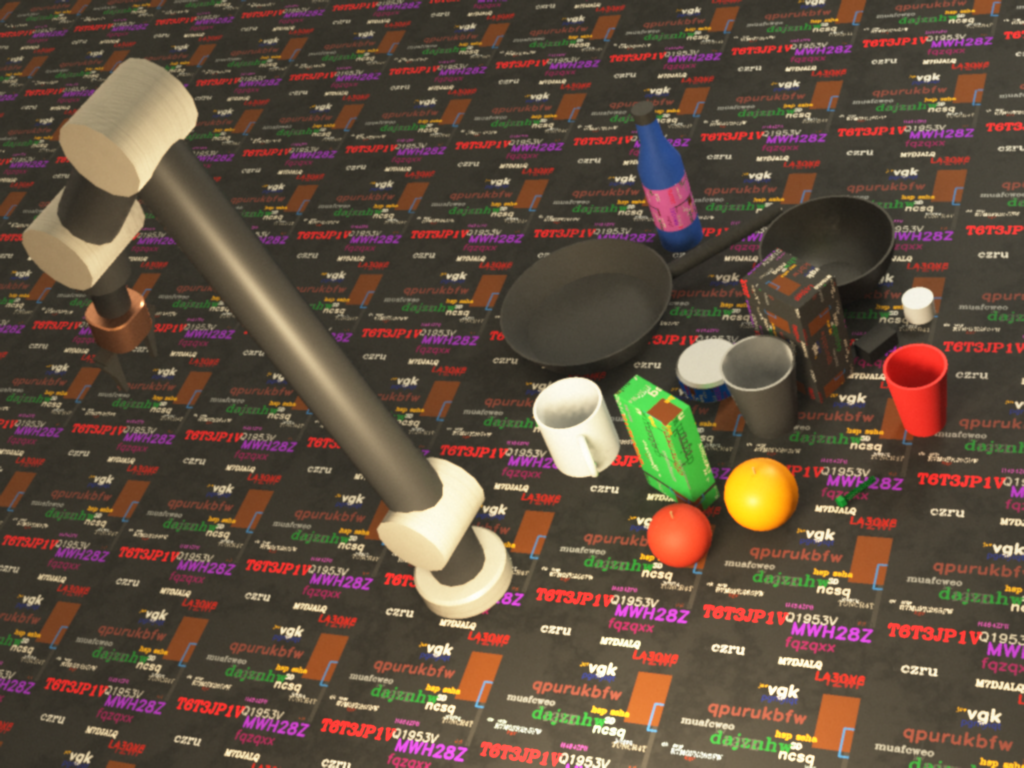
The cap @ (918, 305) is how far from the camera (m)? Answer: 1.92
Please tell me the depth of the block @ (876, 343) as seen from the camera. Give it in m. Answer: 1.91
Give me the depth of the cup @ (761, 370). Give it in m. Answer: 1.89
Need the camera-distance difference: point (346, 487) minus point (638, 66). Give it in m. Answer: -0.44
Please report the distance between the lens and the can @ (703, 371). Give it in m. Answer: 1.94
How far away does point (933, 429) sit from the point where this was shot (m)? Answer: 1.80
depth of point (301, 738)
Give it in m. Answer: 1.79
